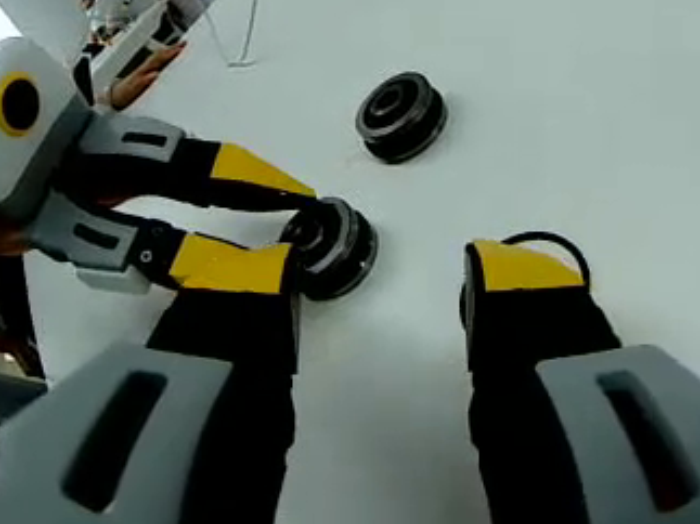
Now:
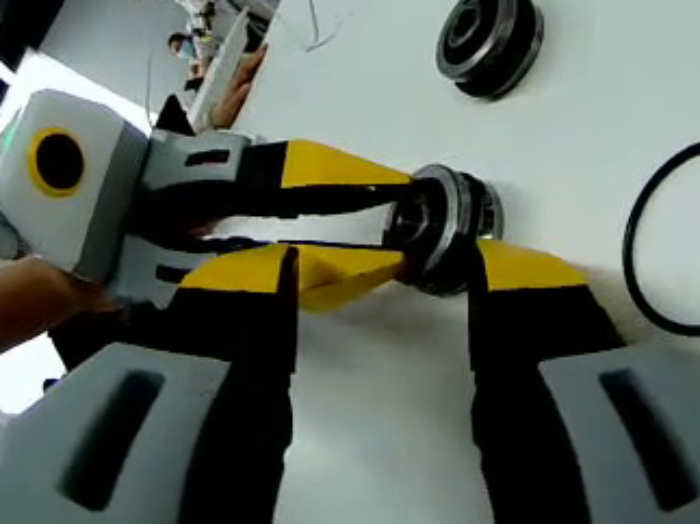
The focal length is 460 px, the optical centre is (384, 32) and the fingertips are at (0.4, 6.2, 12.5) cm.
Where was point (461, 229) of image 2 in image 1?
[345, 251]
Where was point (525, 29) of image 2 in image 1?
[432, 119]
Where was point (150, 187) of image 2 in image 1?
[85, 150]
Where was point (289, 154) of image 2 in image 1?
[220, 153]
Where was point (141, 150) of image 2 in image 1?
[85, 115]
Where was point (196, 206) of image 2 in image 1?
[121, 179]
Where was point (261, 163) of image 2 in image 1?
[191, 154]
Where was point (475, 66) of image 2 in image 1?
[386, 135]
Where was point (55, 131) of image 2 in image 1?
[23, 76]
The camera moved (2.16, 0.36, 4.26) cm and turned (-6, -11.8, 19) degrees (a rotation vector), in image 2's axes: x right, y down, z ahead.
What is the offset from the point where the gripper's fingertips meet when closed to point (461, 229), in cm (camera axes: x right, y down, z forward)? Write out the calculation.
Same point in image 1: (345, 251)
Lens distortion: too large to triangulate
Depth by eye ≈ 12.2 cm
Right of the camera ≈ 2.2 cm
Down from the camera ≈ 5.7 cm
From the fingertips = (right, down, depth) - fingertips = (2.2, 5.7, 12.2) - (0.4, 6.2, 12.5) = (1.8, -0.5, -0.3) cm
If I closed now, would that point be between the fingertips? yes
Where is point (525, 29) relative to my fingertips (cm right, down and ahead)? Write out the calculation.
Same point in image 1: (432, 119)
Lens distortion: too large to triangulate
Depth by eye ≈ 15.3 cm
Right of the camera ≈ 4.9 cm
Down from the camera ≈ -0.1 cm
From the fingertips = (right, down, depth) - fingertips = (4.9, -0.1, 15.3) - (0.4, 6.2, 12.5) = (4.5, -6.3, 2.8) cm
If I closed now, would that point be between the fingertips? no
